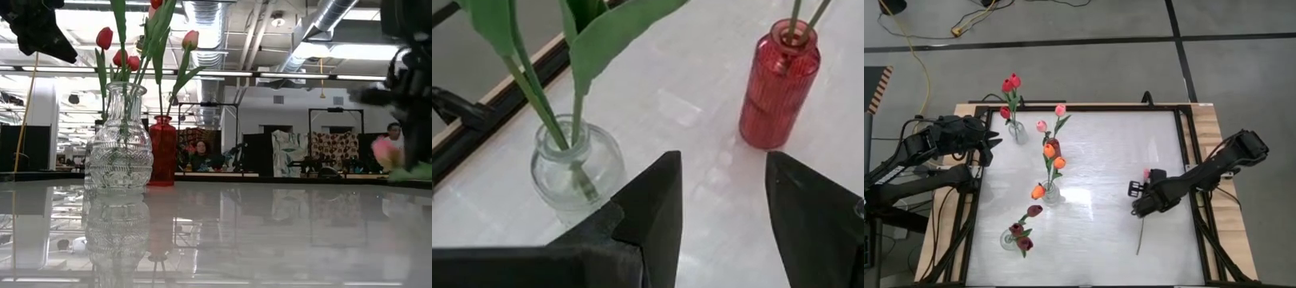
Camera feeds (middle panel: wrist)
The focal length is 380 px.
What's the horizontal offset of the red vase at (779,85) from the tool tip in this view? right: 5.9 cm
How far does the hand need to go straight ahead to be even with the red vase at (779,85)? 18.9 cm
